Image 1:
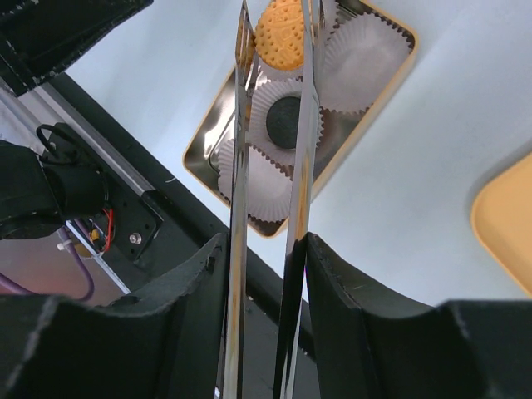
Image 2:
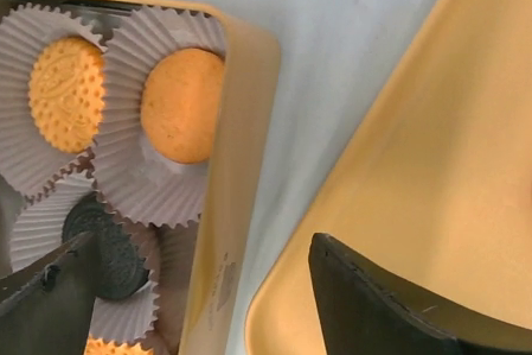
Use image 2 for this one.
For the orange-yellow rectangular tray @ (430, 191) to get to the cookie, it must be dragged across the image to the left.
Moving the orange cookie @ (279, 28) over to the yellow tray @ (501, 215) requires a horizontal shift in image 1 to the right.
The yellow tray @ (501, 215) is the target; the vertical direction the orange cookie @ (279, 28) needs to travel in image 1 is down.
